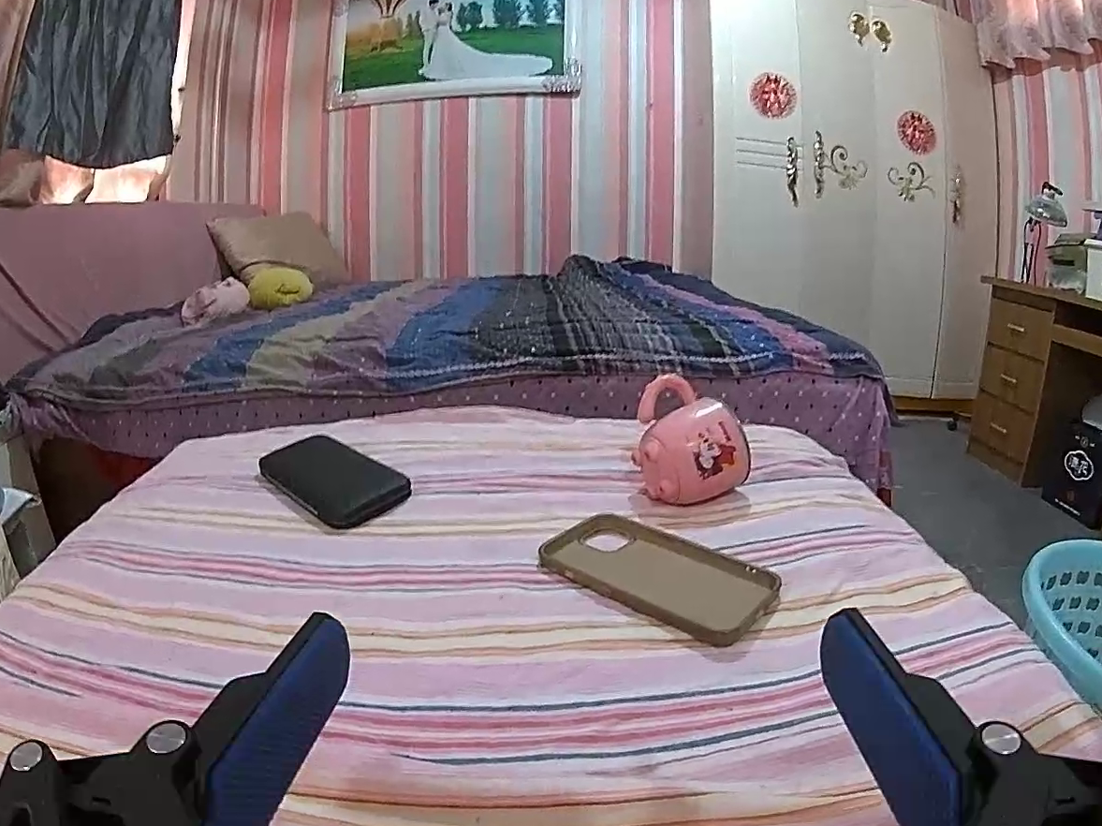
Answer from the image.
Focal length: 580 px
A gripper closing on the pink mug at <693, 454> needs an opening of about eight centimetres.
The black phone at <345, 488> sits forty-five centimetres from the camera.
